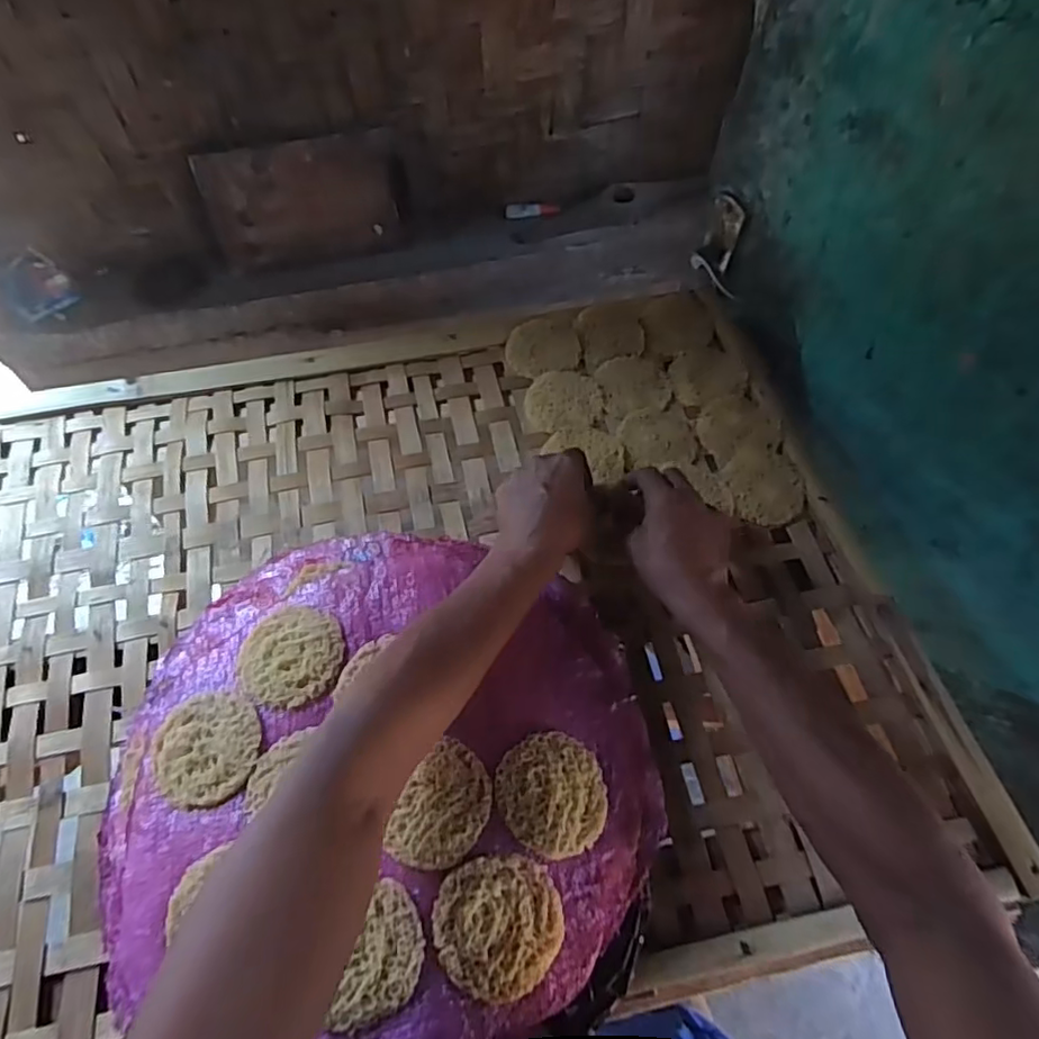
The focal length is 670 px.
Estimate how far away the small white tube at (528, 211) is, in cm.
102.0
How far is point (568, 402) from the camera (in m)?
0.683
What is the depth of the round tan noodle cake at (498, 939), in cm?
41.9
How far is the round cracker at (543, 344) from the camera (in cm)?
72.5
